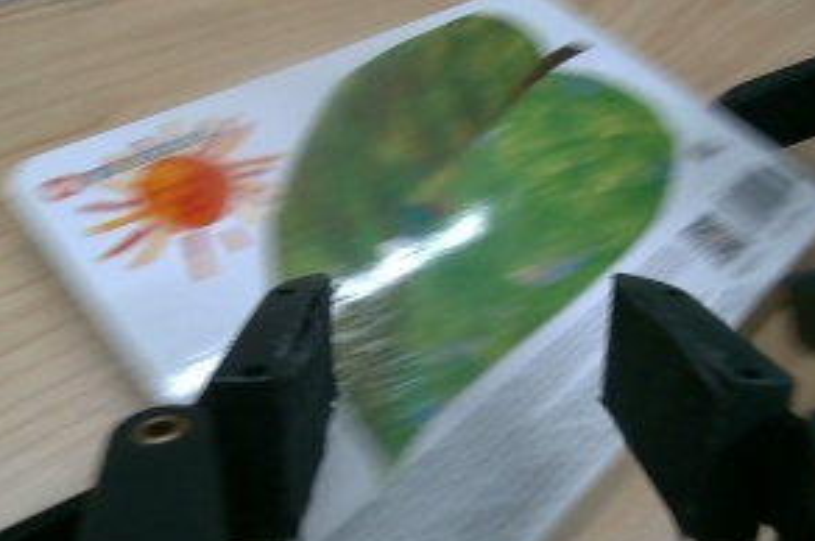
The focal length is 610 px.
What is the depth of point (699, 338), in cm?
7.6
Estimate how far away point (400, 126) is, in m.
0.163
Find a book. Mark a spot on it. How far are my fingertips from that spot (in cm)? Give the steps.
Where the fingertips would meet: pixel (465, 322), depth ~ 11.2 cm
Book: pixel (470, 165), depth ~ 15.7 cm
Forward = object depth - fingertip depth = 15.7 - 11.2 = 4.5 cm
Right of the fingertips ~ 0.6 cm
Down from the fingertips ~ -3.8 cm
Distance = sqrt(forward**2 + right**2 + down**2) = sqrt(4.5**2 + 0.6**2 + (-3.8)**2) = 5.9 cm
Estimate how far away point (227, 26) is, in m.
0.195
